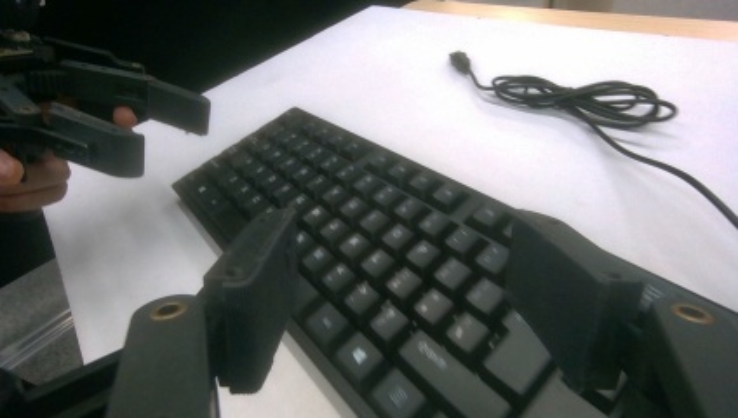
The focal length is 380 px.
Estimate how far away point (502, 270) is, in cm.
17.5
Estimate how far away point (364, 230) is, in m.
0.214
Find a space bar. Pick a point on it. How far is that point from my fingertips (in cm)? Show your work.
Where the fingertips would meet: pixel (398, 231), depth ≈ 11.2 cm
Space bar: pixel (455, 385), depth ≈ 14.5 cm
Ahead = object depth - fingertip depth = 14.5 - 11.2 = 3.3 cm
Right of the fingertips ≈ 2.5 cm
Down from the fingertips ≈ 6.2 cm
Distance = √(ahead² + right² + down²) = √(3.3² + 2.5² + 6.2²) = 7.5 cm
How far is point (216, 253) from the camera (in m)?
0.256
